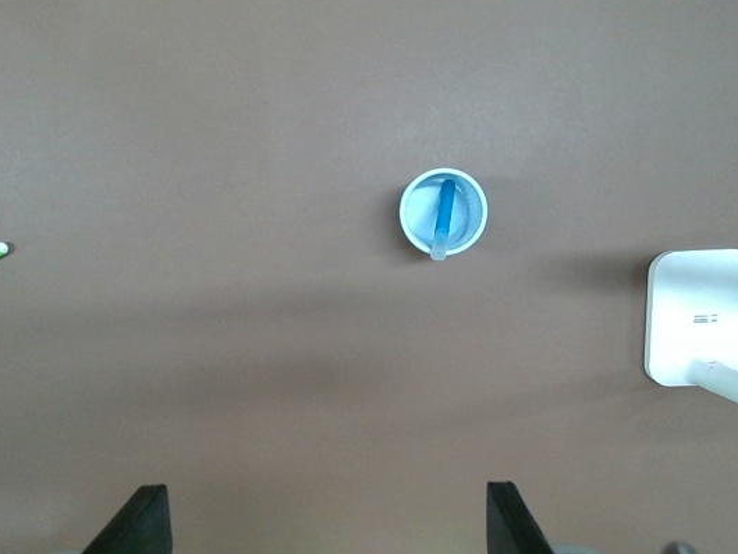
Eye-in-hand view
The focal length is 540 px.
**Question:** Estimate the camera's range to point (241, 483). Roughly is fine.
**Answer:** 0.71 m

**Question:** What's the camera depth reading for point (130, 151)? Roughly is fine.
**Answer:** 0.65 m

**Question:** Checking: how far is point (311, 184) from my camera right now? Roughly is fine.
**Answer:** 0.65 m

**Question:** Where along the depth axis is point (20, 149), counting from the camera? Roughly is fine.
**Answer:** 0.66 m

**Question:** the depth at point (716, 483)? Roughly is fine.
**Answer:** 0.69 m

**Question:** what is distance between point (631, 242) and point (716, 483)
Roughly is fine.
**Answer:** 0.34 m

